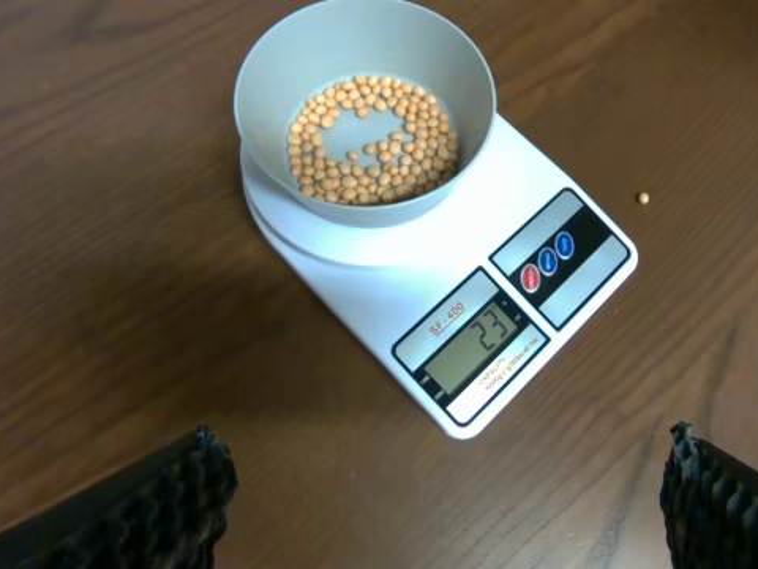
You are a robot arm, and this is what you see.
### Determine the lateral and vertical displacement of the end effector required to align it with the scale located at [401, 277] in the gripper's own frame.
Left: 0.026 m and down: 0.044 m

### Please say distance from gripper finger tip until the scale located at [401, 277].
Around 0.183 m

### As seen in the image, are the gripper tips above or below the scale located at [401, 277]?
Below

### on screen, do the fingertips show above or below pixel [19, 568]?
Above

